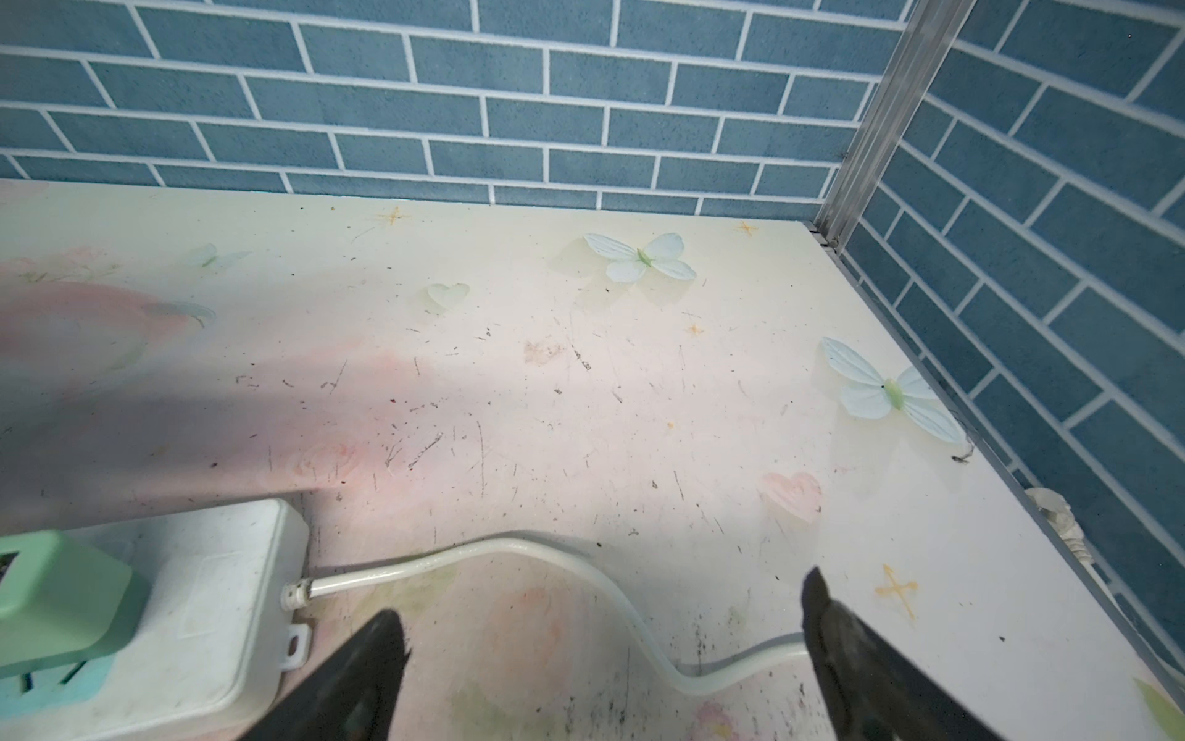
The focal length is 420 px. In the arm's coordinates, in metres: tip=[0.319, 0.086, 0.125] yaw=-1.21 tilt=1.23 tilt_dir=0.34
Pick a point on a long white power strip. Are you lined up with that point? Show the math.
Long white power strip: at (191, 680)
Where the gripper would land if it went straight down: (581, 714)
Offset right in the image: about -0.142 m
Offset up in the image: about 0.003 m
Image right, in the arm's axes = (cos(yaw), sin(yaw)) = (cos(-1.21), sin(-1.21)) = (0.353, -0.936)
Image up, in the arm's axes = (-sin(yaw), cos(yaw)) = (0.936, 0.353)
Move = offset right * image right + offset up * image up = -0.142 * (0.353, -0.936) + 0.003 * (0.936, 0.353) = (-0.047, 0.134) m
Target = tip + move = (0.319, 0.086) + (-0.047, 0.134) = (0.272, 0.220) m
Length of the move = sqrt((-0.047)^2 + 0.134^2) = 0.142 m
Lined up (within 0.02 m)? 0.142 >= 0.02, so no
